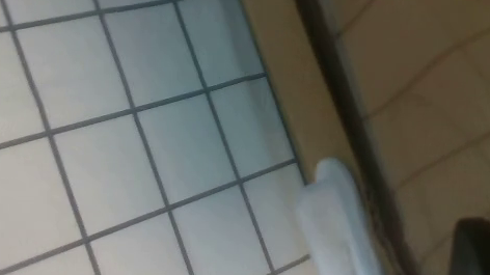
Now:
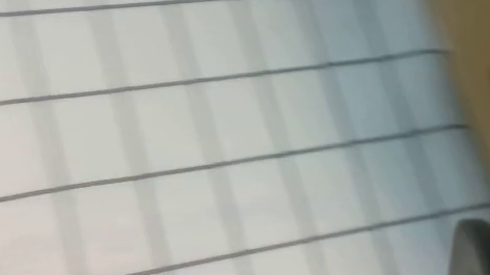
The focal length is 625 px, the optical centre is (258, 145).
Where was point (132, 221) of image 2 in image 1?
out of view
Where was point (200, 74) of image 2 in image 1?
out of view
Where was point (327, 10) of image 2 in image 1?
out of view
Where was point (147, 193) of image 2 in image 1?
out of view
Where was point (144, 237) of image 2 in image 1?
out of view
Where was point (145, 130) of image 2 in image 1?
out of view
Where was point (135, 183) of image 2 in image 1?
out of view
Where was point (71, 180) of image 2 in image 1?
out of view
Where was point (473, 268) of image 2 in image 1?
on the gripper
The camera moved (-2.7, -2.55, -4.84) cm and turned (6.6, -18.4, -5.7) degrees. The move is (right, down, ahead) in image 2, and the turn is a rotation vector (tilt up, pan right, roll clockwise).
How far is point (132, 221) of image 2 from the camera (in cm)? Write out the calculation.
In image 1: out of view, so can't triangulate
Depth ≈ 31.7 cm
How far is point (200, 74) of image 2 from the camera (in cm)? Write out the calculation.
In image 1: out of view, so can't triangulate
Depth ≈ 35.1 cm
